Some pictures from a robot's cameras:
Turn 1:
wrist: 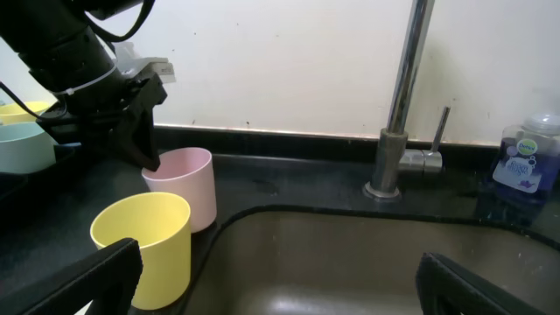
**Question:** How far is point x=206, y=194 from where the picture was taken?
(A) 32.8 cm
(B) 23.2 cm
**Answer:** (A) 32.8 cm

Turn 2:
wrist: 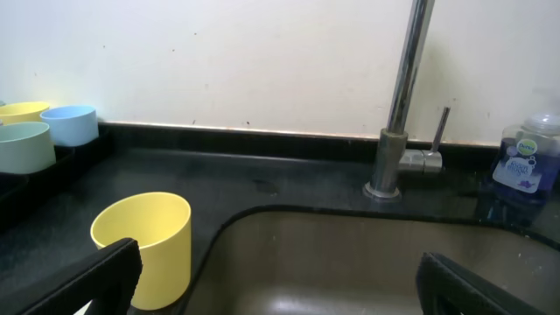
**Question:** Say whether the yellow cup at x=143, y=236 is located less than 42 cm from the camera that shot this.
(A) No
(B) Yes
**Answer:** (B) Yes

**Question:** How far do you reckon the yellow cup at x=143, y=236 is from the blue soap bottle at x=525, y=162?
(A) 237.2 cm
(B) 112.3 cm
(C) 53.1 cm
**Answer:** (C) 53.1 cm

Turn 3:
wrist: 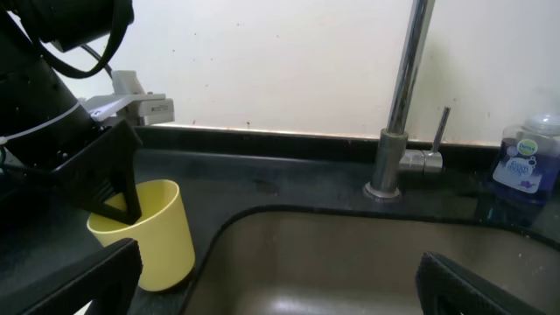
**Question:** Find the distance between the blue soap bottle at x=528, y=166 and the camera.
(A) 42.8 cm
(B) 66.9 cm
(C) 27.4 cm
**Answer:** (A) 42.8 cm

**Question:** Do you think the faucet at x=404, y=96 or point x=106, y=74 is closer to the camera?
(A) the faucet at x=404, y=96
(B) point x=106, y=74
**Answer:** (A) the faucet at x=404, y=96

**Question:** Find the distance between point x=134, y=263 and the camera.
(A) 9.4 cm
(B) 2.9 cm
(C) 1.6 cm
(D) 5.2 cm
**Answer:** (A) 9.4 cm

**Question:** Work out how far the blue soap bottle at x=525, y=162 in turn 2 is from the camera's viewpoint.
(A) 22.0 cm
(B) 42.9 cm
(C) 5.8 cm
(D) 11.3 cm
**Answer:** (B) 42.9 cm

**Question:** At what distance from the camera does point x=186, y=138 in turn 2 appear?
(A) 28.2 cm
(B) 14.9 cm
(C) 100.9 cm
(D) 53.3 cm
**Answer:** (D) 53.3 cm

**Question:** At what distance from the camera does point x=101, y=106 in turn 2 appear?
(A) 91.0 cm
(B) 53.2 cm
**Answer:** (B) 53.2 cm

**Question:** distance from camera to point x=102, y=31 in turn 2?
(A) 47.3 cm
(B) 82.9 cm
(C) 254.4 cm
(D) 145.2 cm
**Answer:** (A) 47.3 cm

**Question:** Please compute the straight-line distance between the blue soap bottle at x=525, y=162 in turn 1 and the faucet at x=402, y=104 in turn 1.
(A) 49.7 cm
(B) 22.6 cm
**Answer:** (B) 22.6 cm

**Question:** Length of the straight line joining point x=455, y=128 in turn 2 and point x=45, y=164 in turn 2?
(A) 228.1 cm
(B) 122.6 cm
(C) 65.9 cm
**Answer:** (C) 65.9 cm

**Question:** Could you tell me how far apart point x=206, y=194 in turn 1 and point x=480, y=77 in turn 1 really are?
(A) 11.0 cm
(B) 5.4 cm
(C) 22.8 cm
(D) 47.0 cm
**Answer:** (D) 47.0 cm

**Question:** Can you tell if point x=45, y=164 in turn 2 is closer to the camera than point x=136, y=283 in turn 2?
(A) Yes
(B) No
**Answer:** (B) No

